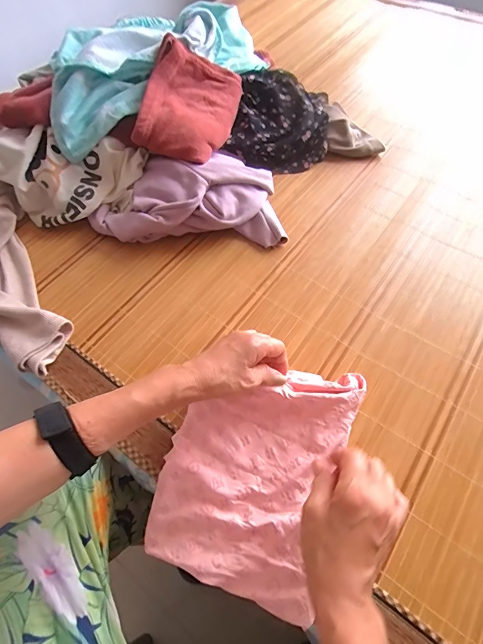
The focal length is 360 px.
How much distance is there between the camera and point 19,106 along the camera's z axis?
0.657 meters

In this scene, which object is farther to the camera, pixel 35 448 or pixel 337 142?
pixel 337 142

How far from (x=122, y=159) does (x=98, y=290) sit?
0.848 feet

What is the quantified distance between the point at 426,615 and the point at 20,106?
95.4cm

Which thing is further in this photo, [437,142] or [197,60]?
[437,142]

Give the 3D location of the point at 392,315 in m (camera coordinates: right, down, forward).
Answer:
(0.231, -0.009, 0.552)

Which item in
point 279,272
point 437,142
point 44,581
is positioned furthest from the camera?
point 437,142

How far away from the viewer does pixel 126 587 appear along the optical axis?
0.770m

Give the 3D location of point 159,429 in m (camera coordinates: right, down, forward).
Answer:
(-0.107, 0.141, 0.471)

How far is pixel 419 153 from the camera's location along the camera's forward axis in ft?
2.476

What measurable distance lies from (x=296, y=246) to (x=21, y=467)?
0.499 metres

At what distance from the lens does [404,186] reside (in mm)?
714

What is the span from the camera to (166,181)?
0.618 m

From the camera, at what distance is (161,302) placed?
571mm

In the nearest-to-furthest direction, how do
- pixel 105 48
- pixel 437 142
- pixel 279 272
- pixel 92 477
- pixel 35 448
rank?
pixel 35 448 < pixel 92 477 < pixel 279 272 < pixel 105 48 < pixel 437 142

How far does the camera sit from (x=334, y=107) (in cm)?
80.0

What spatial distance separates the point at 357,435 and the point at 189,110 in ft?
2.031

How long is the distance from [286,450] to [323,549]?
136 mm

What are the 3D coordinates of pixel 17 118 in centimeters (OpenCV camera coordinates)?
(-41.8, -38.0, 67.1)

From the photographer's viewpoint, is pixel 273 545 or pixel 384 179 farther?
pixel 384 179

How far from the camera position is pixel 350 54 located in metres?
0.991

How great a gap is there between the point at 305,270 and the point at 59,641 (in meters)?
0.540

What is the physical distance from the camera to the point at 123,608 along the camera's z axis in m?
0.751
